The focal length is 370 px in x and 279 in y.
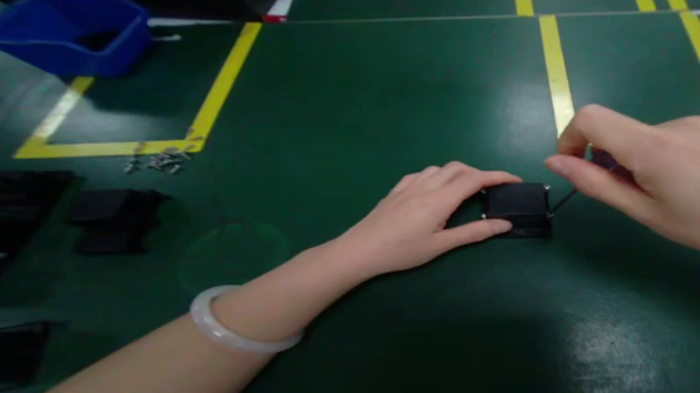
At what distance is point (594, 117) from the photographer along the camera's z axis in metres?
0.14

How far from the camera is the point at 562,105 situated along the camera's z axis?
352mm

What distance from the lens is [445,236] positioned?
0.27 metres

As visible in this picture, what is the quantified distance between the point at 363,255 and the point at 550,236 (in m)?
0.15

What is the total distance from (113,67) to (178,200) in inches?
10.49

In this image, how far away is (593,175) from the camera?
152mm

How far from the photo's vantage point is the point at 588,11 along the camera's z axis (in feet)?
1.42

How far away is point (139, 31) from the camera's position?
22.64 inches

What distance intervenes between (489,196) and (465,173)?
0.03 metres

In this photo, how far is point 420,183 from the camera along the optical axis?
286 millimetres

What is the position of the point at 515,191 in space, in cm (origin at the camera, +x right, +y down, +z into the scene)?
(12.2, -0.7, 26.8)

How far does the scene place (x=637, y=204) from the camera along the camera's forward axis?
0.14m

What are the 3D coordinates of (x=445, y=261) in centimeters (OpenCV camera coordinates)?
(7.0, 6.6, 28.3)

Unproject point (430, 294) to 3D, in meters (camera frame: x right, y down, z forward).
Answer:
(0.056, 0.098, 0.276)

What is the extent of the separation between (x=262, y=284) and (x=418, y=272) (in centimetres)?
10.2

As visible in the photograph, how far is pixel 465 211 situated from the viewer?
30.9cm
